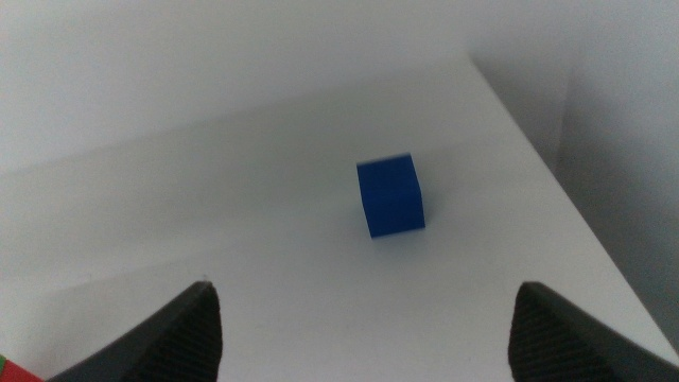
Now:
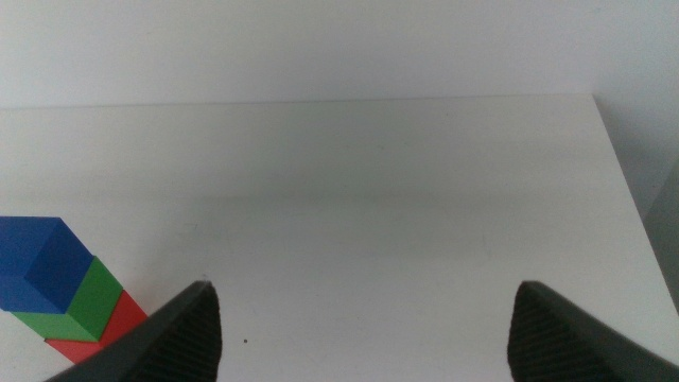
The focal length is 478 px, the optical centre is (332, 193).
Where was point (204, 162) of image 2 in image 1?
[86, 210]
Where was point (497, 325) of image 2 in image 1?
[412, 282]
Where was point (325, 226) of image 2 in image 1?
[224, 237]
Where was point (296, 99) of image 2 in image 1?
[175, 122]
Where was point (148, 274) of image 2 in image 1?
[38, 341]
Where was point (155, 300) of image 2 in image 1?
[49, 367]
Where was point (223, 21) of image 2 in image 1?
[71, 58]
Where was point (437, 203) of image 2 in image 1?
[334, 183]
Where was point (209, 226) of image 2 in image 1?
[100, 272]
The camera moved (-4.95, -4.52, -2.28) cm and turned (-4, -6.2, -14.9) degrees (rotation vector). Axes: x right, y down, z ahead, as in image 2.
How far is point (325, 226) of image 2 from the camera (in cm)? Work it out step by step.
In image 1: (224, 237)
Lens distortion: small
With the camera's turn undone = (224, 237) rotated by (4, 6.2, 14.9) degrees = (274, 181)
Parallax in x = 274 - 325 = -51 px
Pixels from centre = 274 - 332 = -58 px
Depth = (focal length * move right - pixels from centre * move ahead) / parallax = (478 * (-4.95) - (-58) * (-2.28)) / (-51) = (-2366.1 - 132.24) / (-51) = -2498.34 / (-51) = 49.0 cm
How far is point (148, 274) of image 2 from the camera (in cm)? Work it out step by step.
In image 1: (38, 341)
Lens distortion: small
With the camera's turn undone = (38, 341) rotated by (4, 6.2, 14.9) degrees = (87, 230)
Parallax in x = 87 - 148 = -61 px
Pixels from centre = 87 - 332 = -245 px
Depth = (focal length * move right - pixels from centre * move ahead) / parallax = (478 * (-4.95) - (-245) * (-2.28)) / (-61) = (-2366.1 - 558.6) / (-61) = -2924.7 / (-61) = 47.9 cm
